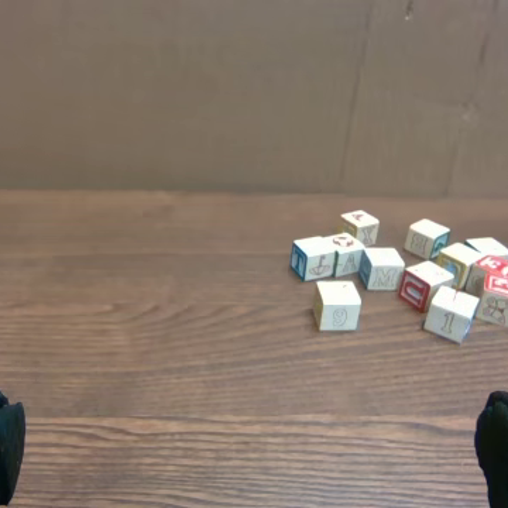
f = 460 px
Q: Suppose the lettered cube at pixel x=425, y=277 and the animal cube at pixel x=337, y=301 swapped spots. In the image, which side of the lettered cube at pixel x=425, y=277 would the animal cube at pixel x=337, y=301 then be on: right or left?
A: Right.
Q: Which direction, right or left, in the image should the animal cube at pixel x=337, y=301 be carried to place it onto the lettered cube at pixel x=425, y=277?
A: Right.
